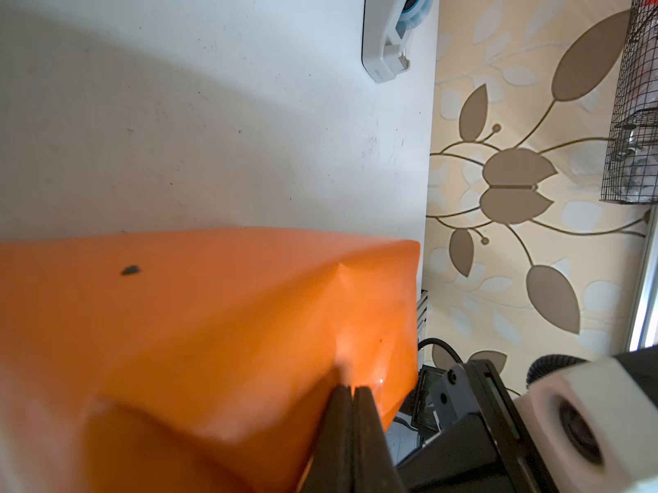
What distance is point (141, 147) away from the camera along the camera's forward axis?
0.153 metres

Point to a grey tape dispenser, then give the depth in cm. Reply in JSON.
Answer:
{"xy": [390, 42], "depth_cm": 30.7}

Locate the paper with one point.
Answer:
[216,319]

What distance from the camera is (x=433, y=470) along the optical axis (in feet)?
0.411

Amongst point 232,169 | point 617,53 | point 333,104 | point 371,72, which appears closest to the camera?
point 232,169

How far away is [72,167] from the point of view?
0.438 ft

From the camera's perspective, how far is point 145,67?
15.1cm

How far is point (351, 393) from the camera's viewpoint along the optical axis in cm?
8.7

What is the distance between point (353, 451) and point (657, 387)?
0.101 m

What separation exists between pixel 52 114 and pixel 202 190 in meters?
0.069

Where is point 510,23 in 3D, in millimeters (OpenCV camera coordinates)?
(364, -418, 517)

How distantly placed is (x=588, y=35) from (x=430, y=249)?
478 mm

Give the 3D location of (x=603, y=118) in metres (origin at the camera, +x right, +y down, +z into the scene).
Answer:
(0.503, -0.220, 0.456)

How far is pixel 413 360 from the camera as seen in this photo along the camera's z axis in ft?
0.441

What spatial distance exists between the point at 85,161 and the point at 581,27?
0.735 m

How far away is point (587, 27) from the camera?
0.451 meters

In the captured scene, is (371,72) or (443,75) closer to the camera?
(371,72)

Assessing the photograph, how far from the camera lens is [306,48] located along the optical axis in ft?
0.800

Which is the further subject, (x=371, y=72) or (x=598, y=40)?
(x=598, y=40)
